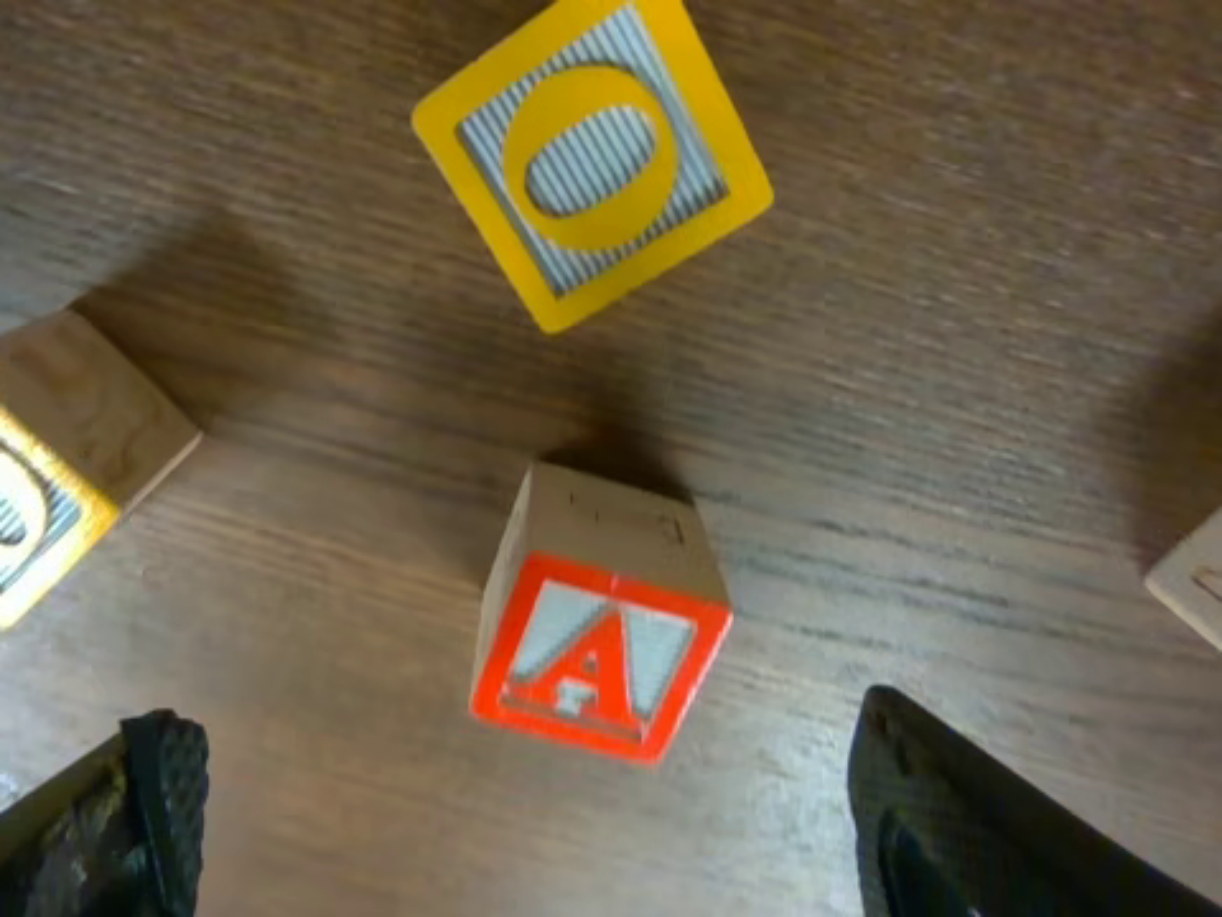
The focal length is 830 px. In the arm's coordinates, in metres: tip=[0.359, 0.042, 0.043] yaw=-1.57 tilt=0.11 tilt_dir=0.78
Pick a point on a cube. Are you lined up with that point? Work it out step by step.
Cube: at (604, 597)
Spot straight below the gripper: (505, 641)
Gap right in the picture ~ 0.014 m
Gap up in the picture ~ 0.008 m
Picture right, in the arm's axes = (cos(yaw), sin(yaw)) = (cos(-1.57), sin(-1.57)) = (0.001, -1.000)
Picture up, in the arm's axes = (-sin(yaw), cos(yaw)) = (1.000, 0.001)
Move = gap right * picture right + gap up * picture up = 0.014 * (0.001, -1.000) + 0.008 * (1.000, 0.001) = (0.008, -0.014) m
Target = tip + move = (0.359, 0.042) + (0.008, -0.014) = (0.367, 0.028) m
Distance to move = sqrt(0.008**2 + (-0.014)**2) = 0.016 m
Lined up (within 0.02 m)? 0.016 < 0.02, so yes
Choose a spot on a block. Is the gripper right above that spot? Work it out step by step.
Block: at (581, 131)
Spot straight below the gripper: (505, 641)
Gap right in the picture ~ 0.008 m
Gap up in the picture ~ 0.067 m
Picture right, in the arm's axes = (cos(yaw), sin(yaw)) = (cos(-1.57), sin(-1.57)) = (0.001, -1.000)
Picture up, in the arm's axes = (-sin(yaw), cos(yaw)) = (1.000, 0.001)
Move = gap right * picture right + gap up * picture up = 0.008 * (0.001, -1.000) + 0.067 * (1.000, 0.001) = (0.067, -0.008) m
Target = tip + move = (0.359, 0.042) + (0.067, -0.008) = (0.426, 0.034) m
Distance to move = sqrt(0.067**2 + (-0.008)**2) = 0.067 m
Lined up (within 0.02 m)? 0.067 >= 0.02, so no
